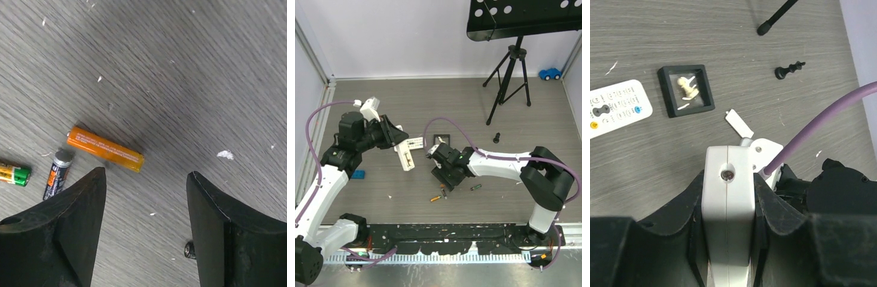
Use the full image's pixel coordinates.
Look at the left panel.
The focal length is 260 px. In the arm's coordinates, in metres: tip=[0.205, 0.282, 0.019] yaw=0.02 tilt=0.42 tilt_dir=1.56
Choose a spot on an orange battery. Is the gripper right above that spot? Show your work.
Orange battery: pixel (106, 149)
Where the gripper would land: (145, 167)
Error right in the picture: about -0.022 m
Error up in the picture: about 0.016 m
Picture right, in the arm's axes = (cos(yaw), sin(yaw)) = (cos(0.02), sin(0.02)) = (1.000, 0.020)
Picture up, in the arm's axes = (-sin(yaw), cos(yaw)) = (-0.020, 1.000)
Move = error right * picture right + error up * picture up = -0.022 * (1.000, 0.020) + 0.016 * (-0.020, 1.000) = (-0.022, 0.016) m
Goal = tip + move = (0.205, 0.282) + (-0.022, 0.016) = (0.183, 0.298) m
Length of the move = sqrt((-0.022)^2 + 0.016^2) = 0.027 m
Lined up (within 0.02 m)? 0.027 >= 0.02, so no
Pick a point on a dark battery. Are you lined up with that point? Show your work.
Dark battery: pixel (57, 173)
Where the gripper would land: (145, 167)
Error right in the picture: about -0.050 m
Error up in the picture: about 0.001 m
Picture right, in the arm's axes = (cos(yaw), sin(yaw)) = (cos(0.02), sin(0.02)) = (1.000, 0.020)
Picture up, in the arm's axes = (-sin(yaw), cos(yaw)) = (-0.020, 1.000)
Move = error right * picture right + error up * picture up = -0.050 * (1.000, 0.020) + 0.001 * (-0.020, 1.000) = (-0.050, 0.000) m
Goal = tip + move = (0.205, 0.282) + (-0.050, 0.000) = (0.155, 0.282) m
Length of the move = sqrt((-0.050)^2 + 0.000^2) = 0.050 m
Lined up (within 0.02 m)? 0.050 >= 0.02, so no
